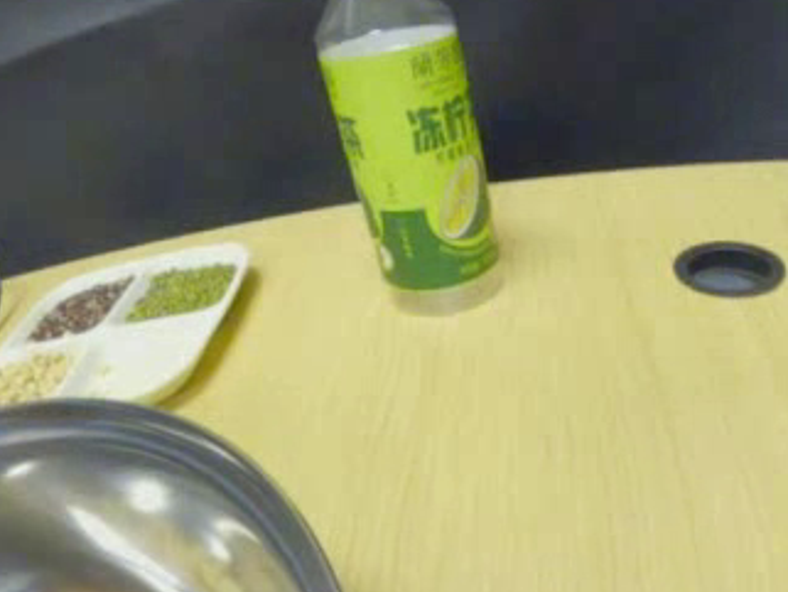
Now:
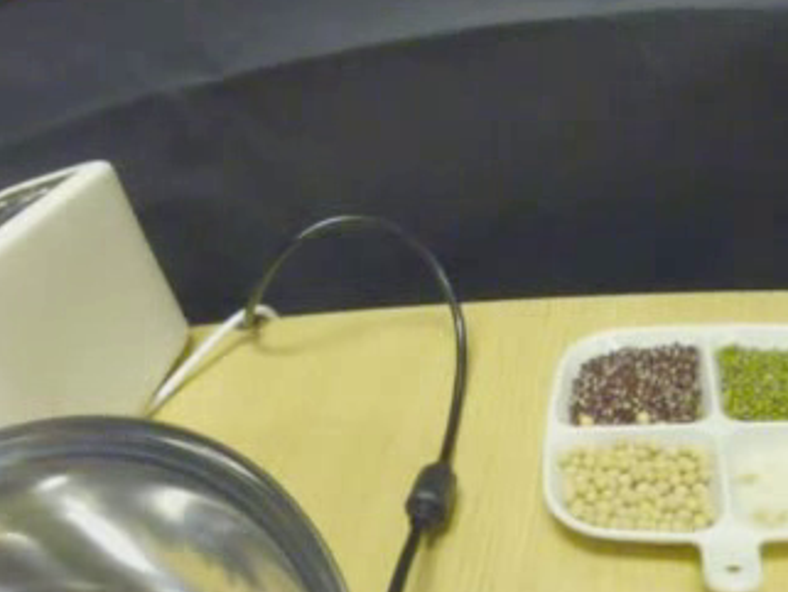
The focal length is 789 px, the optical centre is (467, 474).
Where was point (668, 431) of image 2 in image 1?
[72, 341]
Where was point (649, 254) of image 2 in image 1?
[215, 206]
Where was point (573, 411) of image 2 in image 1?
[26, 338]
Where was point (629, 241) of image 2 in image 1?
[196, 198]
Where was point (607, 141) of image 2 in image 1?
[159, 116]
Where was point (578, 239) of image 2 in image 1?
[155, 202]
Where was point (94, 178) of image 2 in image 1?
out of view
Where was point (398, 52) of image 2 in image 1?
out of view
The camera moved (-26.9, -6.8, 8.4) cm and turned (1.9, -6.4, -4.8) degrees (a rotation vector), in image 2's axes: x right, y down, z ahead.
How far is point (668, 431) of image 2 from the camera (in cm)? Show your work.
In image 1: (72, 341)
Lens distortion: too large to triangulate
Estimated depth ≈ 35.1 cm
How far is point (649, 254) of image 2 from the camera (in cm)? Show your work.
In image 1: (215, 206)
Lens distortion: too large to triangulate
Estimated depth ≈ 58.4 cm
